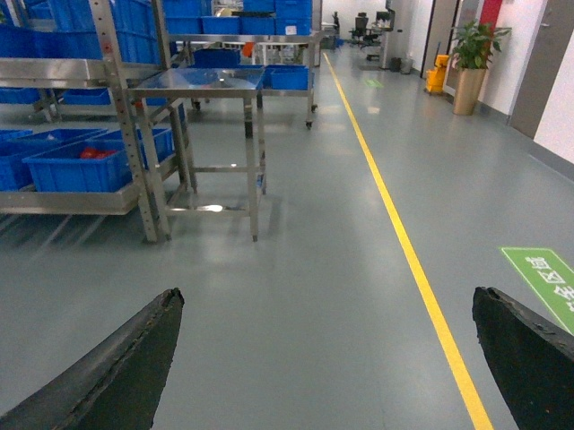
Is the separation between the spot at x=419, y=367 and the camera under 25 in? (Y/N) N
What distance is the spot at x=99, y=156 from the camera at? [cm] about 188.6 cm
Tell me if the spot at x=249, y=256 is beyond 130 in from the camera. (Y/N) N
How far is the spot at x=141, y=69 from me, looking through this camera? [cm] about 169.7 cm
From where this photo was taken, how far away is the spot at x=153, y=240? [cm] about 187.5 cm
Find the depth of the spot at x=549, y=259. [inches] about 71.9 in
